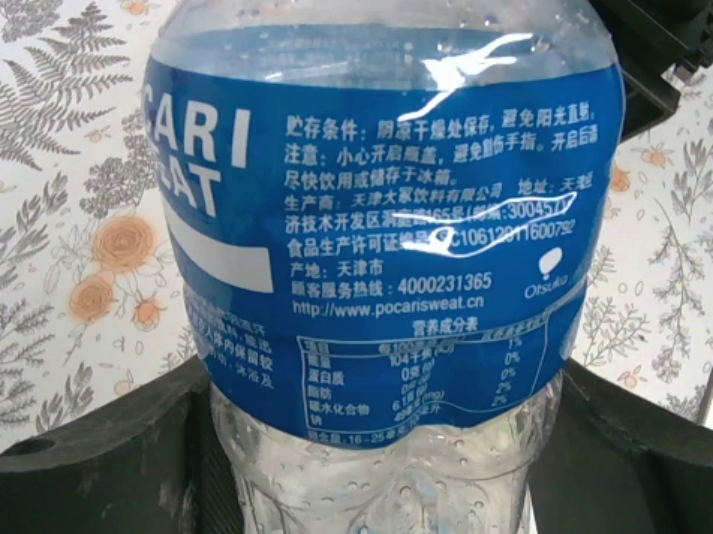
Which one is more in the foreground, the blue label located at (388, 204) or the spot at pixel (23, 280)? blue label located at (388, 204)
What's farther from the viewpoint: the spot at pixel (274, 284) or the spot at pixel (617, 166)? spot at pixel (617, 166)
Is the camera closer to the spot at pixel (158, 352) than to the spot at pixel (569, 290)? No.
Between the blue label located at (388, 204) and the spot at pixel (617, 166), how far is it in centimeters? 41
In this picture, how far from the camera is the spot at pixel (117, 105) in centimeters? 44
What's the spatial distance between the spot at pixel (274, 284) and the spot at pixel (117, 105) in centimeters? 43
